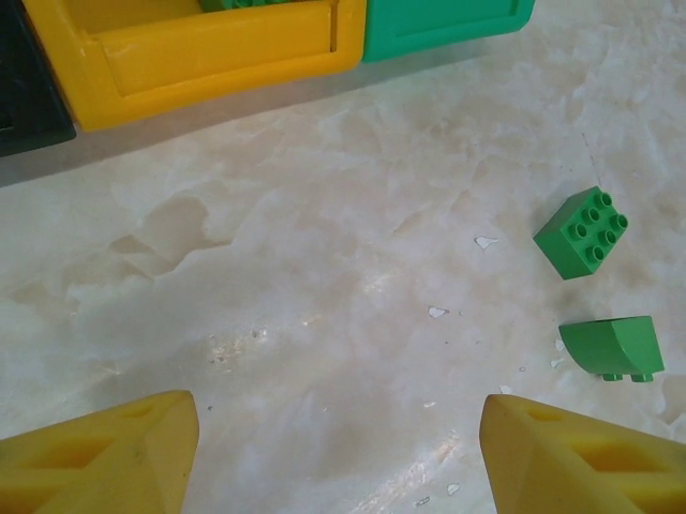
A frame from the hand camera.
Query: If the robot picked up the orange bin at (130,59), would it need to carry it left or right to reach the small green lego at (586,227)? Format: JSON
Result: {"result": "right"}
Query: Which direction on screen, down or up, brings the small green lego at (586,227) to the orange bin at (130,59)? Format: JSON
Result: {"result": "up"}
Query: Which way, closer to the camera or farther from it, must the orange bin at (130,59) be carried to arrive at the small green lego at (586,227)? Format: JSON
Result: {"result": "farther"}
